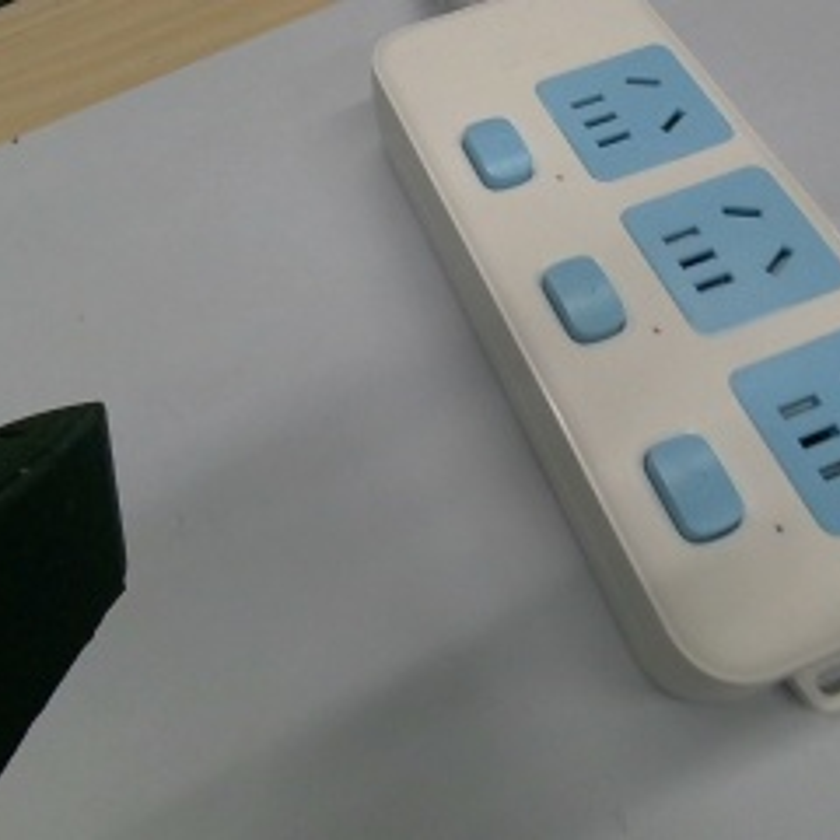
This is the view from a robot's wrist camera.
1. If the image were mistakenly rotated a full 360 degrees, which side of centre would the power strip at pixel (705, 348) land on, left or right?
Right
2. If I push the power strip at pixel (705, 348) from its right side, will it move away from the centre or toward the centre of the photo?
Toward the centre
